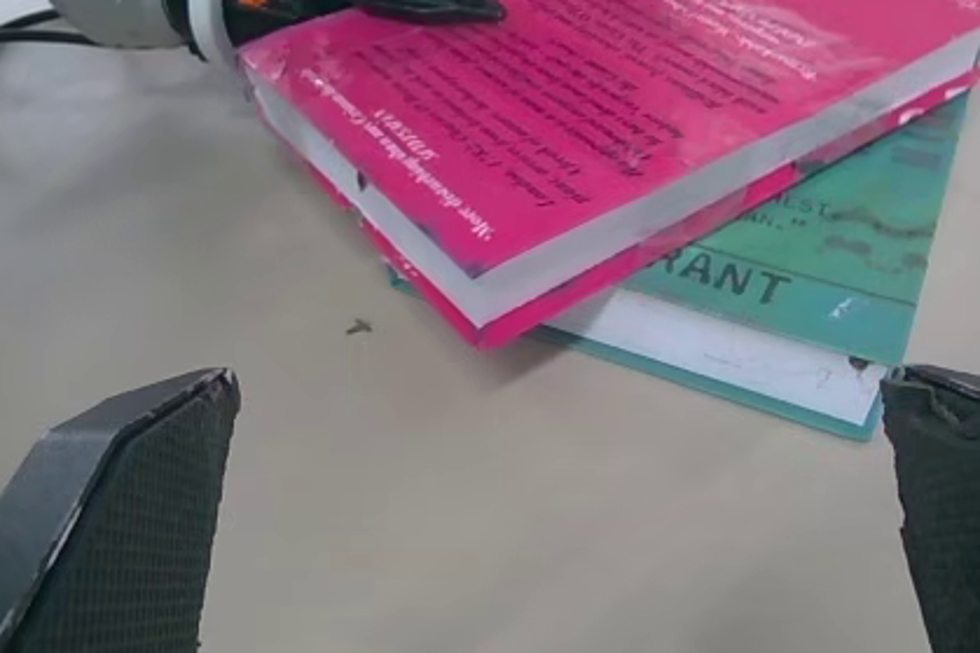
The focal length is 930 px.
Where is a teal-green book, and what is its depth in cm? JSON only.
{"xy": [784, 312], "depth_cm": 25.8}
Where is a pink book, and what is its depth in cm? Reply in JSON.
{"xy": [691, 47], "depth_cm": 31.7}
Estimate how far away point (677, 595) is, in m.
0.229
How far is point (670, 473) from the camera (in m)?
0.258
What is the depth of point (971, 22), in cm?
31.8
